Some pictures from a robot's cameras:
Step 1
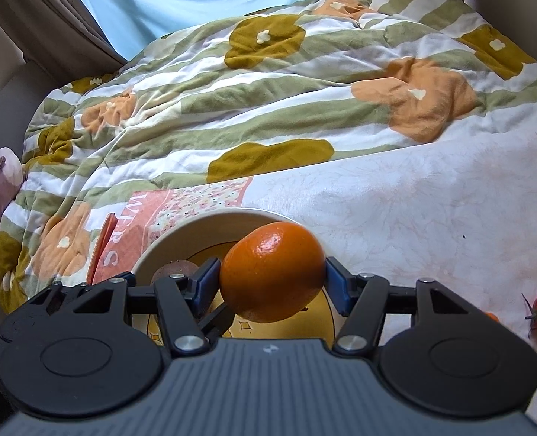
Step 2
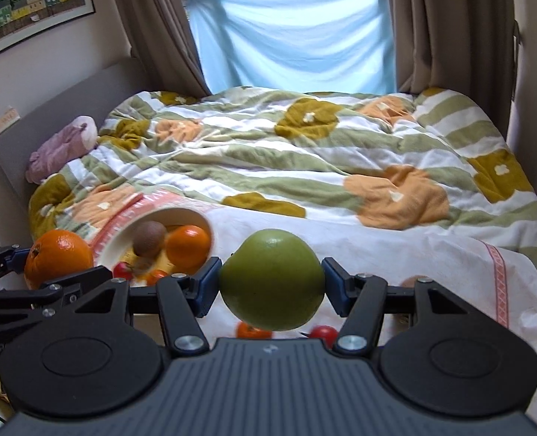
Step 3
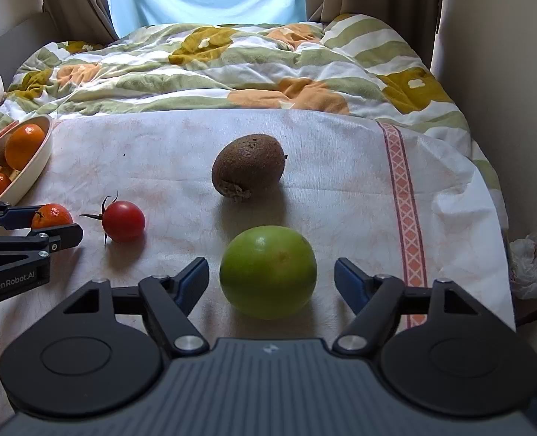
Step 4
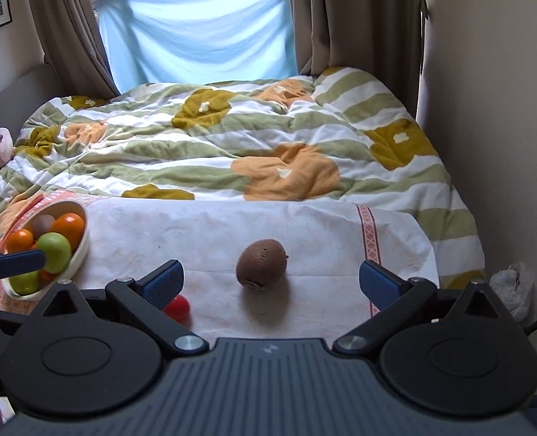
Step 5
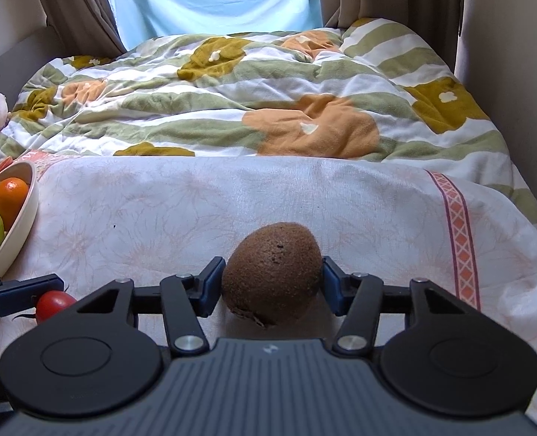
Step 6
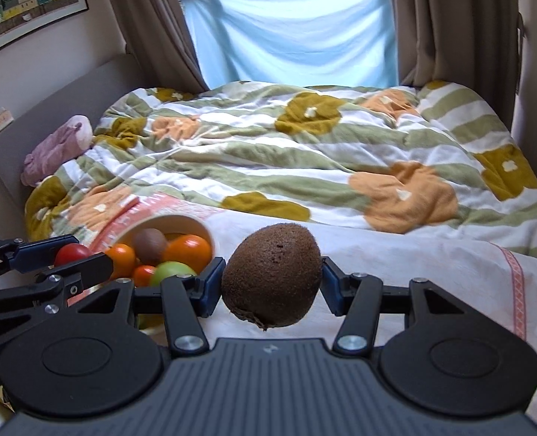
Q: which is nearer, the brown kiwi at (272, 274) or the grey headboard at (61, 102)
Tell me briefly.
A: Should be the brown kiwi.
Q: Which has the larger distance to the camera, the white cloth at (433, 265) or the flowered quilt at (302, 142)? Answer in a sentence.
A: It would be the flowered quilt.
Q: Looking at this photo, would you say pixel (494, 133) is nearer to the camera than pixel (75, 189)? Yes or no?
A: Yes
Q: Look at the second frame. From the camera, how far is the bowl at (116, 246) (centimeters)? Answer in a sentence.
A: It's about 40.4cm away.
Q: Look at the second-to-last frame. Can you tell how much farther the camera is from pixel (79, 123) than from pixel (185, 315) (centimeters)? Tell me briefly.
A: by 66.7cm
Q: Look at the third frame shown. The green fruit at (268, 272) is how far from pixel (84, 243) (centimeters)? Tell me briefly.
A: Estimated: 17.1cm.
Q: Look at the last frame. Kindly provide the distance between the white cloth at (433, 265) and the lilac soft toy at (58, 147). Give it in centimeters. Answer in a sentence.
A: My estimate is 130.4cm.
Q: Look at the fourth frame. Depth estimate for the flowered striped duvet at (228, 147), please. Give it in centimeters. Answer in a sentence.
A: It's roughly 81.3cm from the lens.
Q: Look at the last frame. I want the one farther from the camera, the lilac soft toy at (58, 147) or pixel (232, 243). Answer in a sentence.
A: It's the lilac soft toy at (58, 147).
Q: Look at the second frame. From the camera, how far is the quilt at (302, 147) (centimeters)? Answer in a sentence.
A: I'd estimate 88.3cm.
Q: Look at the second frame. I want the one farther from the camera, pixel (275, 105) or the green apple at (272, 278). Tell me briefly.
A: Probably pixel (275, 105).
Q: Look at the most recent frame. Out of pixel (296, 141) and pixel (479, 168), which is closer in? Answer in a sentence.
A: That's pixel (479, 168).
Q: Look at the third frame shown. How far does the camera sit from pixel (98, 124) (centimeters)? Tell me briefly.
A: Estimated at 30.0cm.
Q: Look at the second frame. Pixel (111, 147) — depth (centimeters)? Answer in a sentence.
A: It's about 103.5cm away.
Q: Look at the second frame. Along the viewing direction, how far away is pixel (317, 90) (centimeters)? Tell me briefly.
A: Somewhere near 140.7cm.
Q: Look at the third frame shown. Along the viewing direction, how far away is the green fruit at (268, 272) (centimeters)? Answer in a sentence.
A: It's roughly 11.4cm from the lens.
